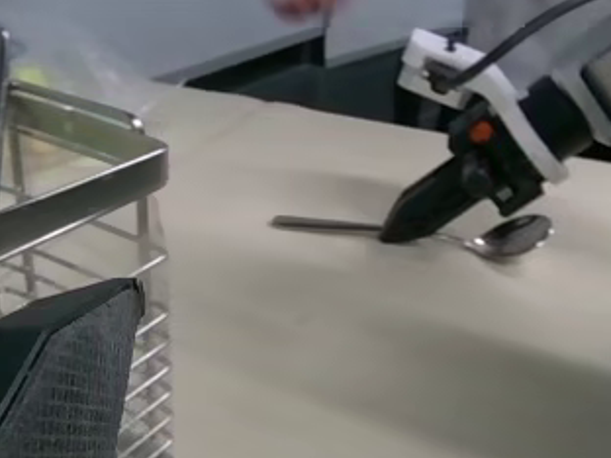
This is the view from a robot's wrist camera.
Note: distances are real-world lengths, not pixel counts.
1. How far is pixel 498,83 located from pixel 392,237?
12 centimetres.
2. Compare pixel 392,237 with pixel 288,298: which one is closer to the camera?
Pixel 288,298.
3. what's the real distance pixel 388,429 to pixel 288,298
11 centimetres.
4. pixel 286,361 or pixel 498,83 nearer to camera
Pixel 286,361.
